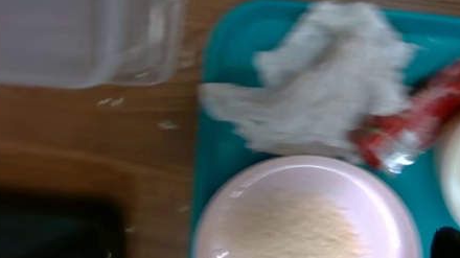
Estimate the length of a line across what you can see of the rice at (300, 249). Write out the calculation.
Physical span ≈ 11.8 cm
Edge pixels: (227, 249), (361, 249)
Apparent span = 361 - 227 = 134 px
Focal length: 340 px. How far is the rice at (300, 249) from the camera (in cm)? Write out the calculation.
Depth = focal length × physical span / apparent span = 340 × 11.8 / 134 = 29.9 cm
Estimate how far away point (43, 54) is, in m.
0.295
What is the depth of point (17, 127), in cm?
30.9
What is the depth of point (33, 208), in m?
0.316
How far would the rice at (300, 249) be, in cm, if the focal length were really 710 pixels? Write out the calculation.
Depth = focal length × physical span / apparent span = 710 × 11.8 / 134 = 62.5 cm
